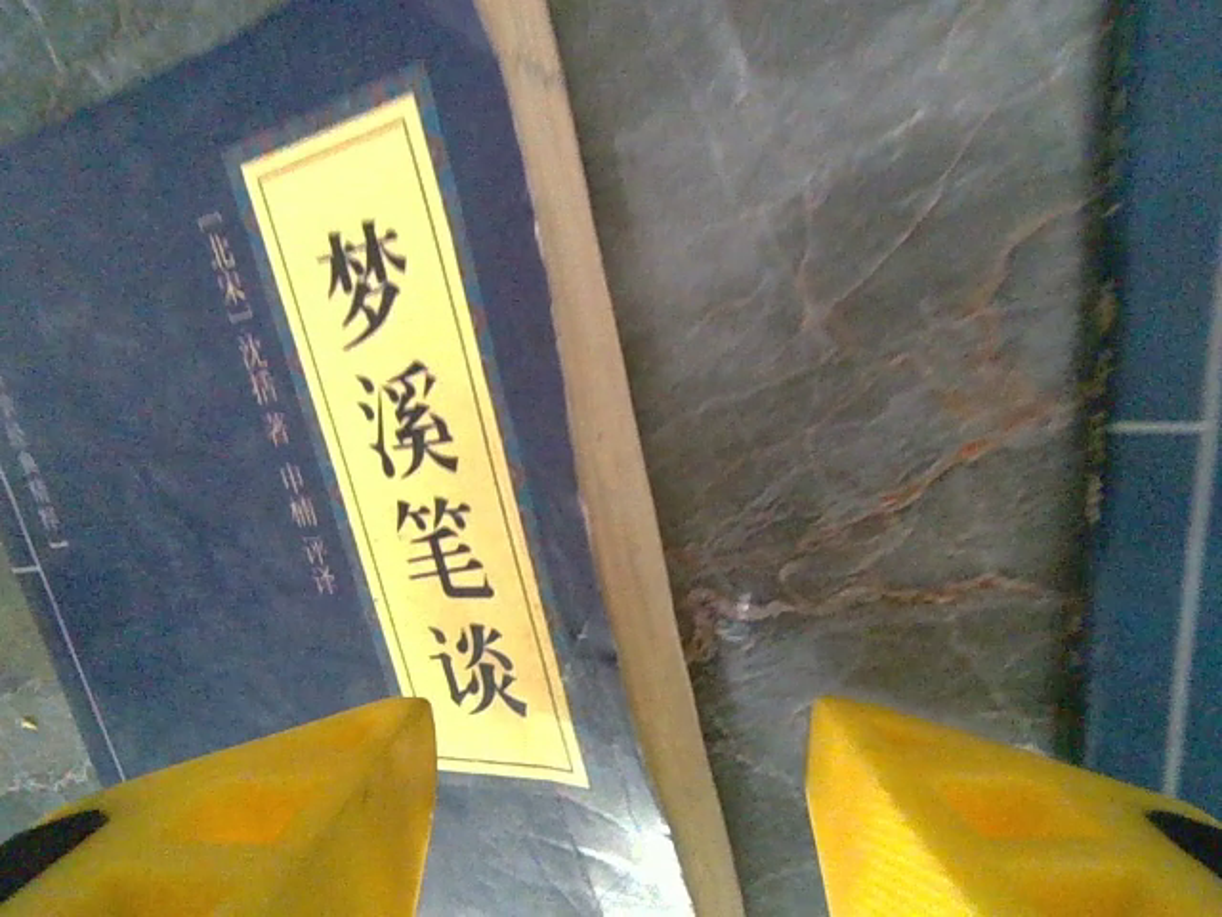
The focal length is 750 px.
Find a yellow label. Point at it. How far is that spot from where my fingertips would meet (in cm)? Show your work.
Where the fingertips would meet: at (621, 733), depth ≈ 9.3 cm
Yellow label: at (350, 211), depth ≈ 9.3 cm
Ahead = object depth − fingertip depth = 9.3 − 9.3 = 0.0 cm
Right of the fingertips ≈ -3.4 cm
Down from the fingertips ≈ -6.5 cm
Straight-line distance = √(ahead² + right² + down²) = √(0.0² + (-3.4)² + (-6.5)²) = 7.3 cm
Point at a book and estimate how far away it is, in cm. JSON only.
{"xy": [294, 467], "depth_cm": 10.9}
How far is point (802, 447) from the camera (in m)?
0.094
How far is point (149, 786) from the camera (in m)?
0.068
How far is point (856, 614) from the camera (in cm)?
9.8
